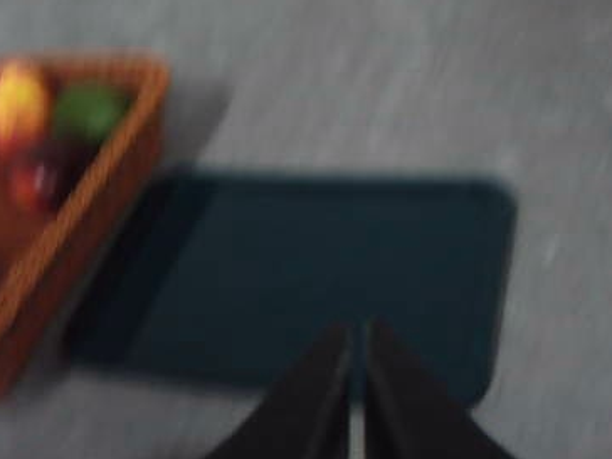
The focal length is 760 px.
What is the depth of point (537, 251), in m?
0.44
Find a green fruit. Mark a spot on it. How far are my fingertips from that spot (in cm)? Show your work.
Where the fingertips would meet: pixel (359, 346), depth ≈ 12.3 cm
Green fruit: pixel (88, 111), depth ≈ 54.3 cm
Ahead = object depth - fingertip depth = 54.3 - 12.3 = 42.0 cm
Right of the fingertips ≈ -19.0 cm
Down from the fingertips ≈ -6.8 cm
Total distance = sqrt(ahead^2 + right^2 + down^2) = sqrt(42.0^2 + (-19.0)^2 + (-6.8)^2) = 46.6 cm
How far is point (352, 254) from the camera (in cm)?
46.8
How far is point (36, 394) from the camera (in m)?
0.46
